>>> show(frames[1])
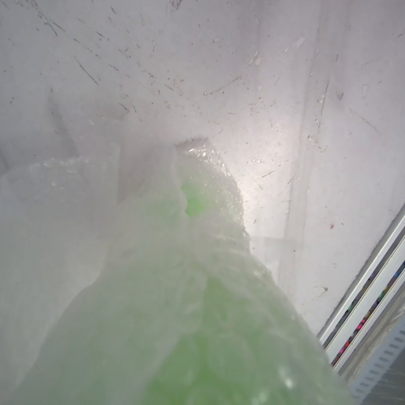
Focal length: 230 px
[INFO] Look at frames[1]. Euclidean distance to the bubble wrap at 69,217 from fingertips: 5.7 inches
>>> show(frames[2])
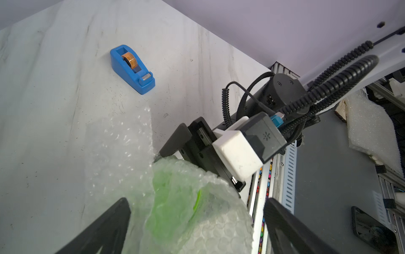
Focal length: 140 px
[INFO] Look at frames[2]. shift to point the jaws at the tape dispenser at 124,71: left: 7.4 inches, up: 1.5 inches
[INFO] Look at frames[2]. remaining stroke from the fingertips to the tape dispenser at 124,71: 12.2 inches
